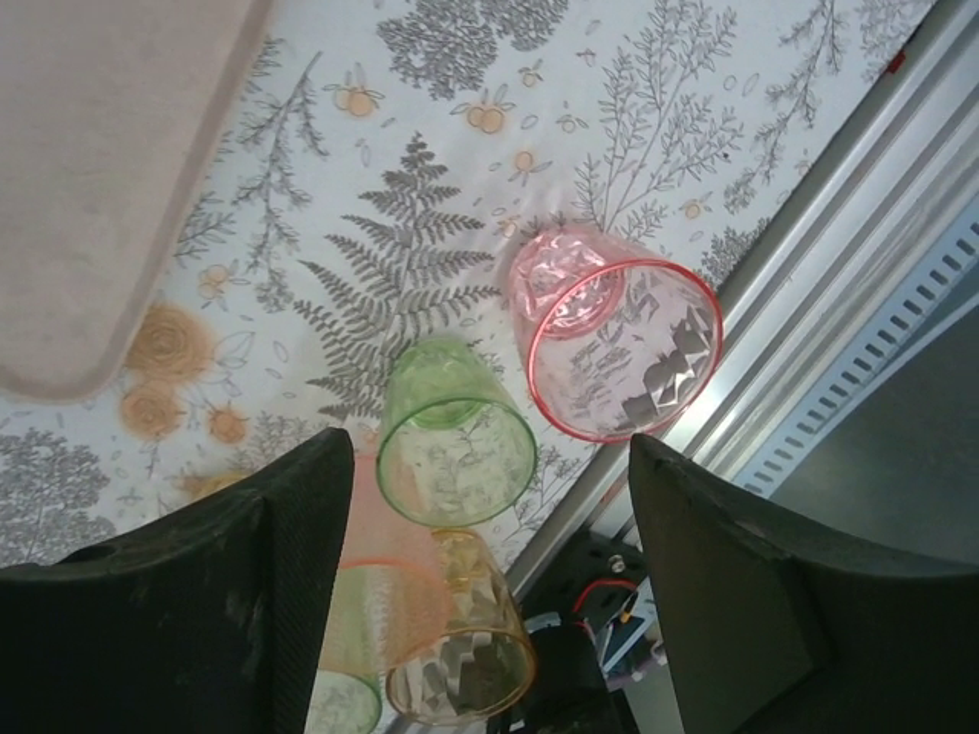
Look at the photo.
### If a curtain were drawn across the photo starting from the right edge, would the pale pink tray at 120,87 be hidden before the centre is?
no

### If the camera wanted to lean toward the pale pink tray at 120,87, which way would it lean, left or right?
left

